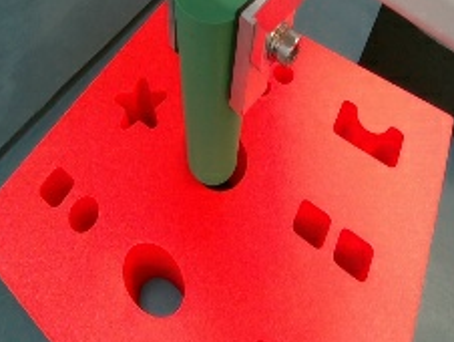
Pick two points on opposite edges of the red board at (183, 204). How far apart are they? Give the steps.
Real size ~ 24.9 cm
Opposite edges: (17, 171), (427, 253)
Size in pixels = sqrt((427 - 17)**2 + (253 - 171)**2) = 418 px
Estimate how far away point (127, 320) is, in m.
0.162
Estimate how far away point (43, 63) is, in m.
0.285
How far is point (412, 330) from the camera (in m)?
0.156
